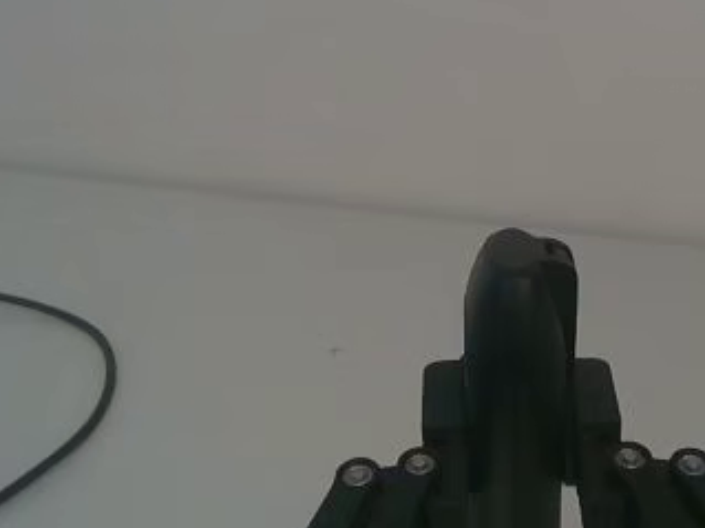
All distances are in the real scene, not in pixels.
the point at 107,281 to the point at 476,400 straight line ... 16.6 inches
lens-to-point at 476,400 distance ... 6.1 inches
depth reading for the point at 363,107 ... 23.1 inches
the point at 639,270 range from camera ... 20.4 inches
